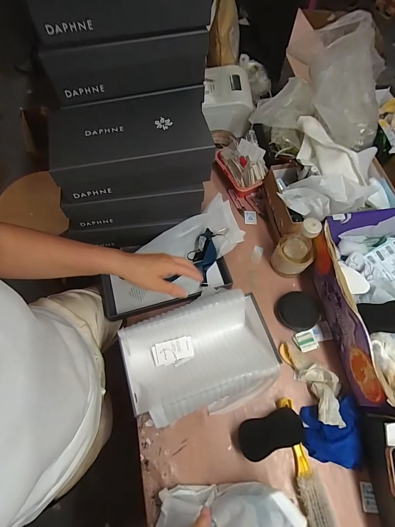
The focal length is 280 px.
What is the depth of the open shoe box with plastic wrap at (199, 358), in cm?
58.4
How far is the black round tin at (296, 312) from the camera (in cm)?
66.2
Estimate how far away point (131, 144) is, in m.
0.511
